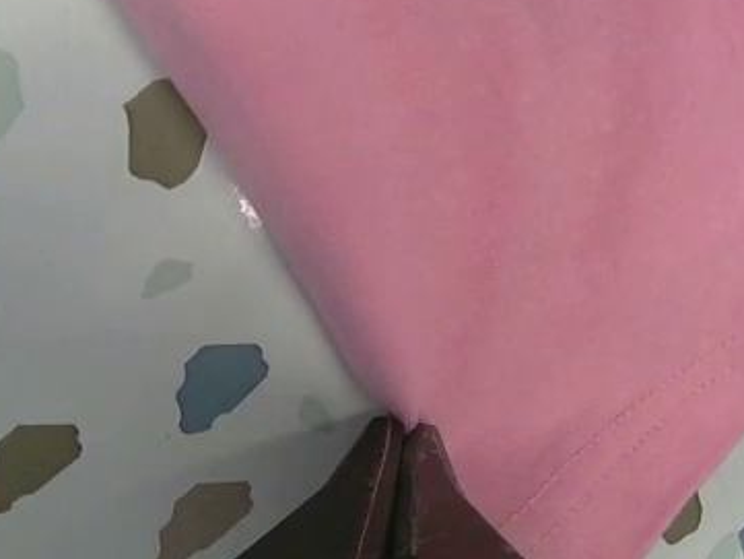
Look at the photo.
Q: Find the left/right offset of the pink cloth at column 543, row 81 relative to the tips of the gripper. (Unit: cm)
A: 2.4 centimetres to the right
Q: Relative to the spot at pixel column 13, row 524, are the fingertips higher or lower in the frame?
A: Higher
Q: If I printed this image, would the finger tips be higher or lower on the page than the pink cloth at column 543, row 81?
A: Lower
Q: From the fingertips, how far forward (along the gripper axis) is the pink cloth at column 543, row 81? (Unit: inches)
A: Approx. 1.4 inches
